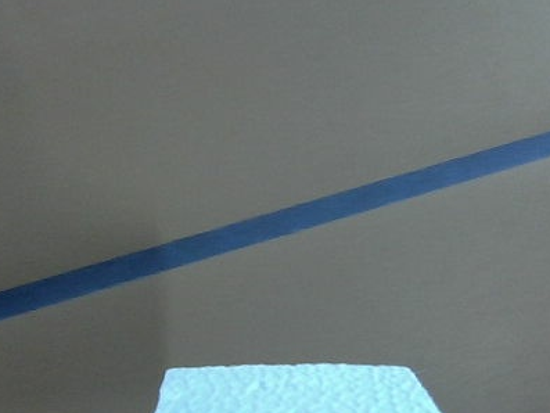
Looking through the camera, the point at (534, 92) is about 26 centimeters away.
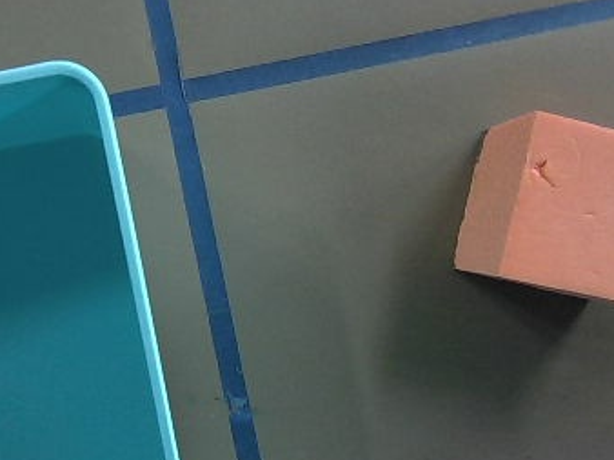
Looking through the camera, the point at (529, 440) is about 37 centimeters away.
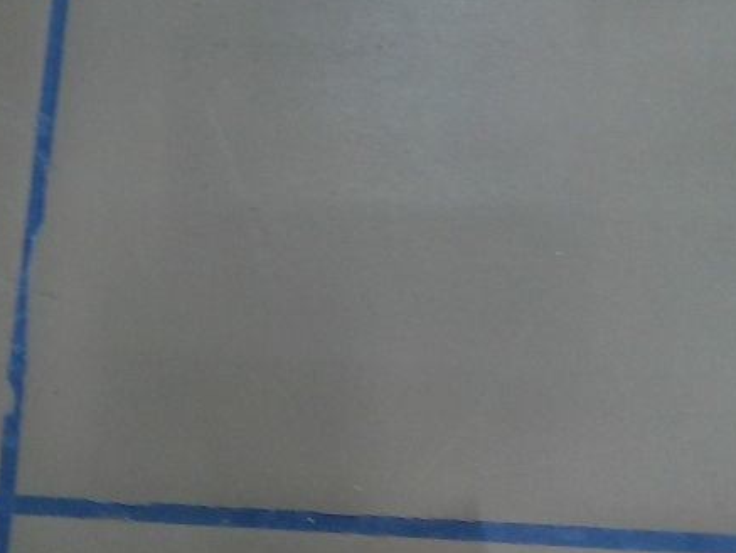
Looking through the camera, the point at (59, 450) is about 38 centimeters away.
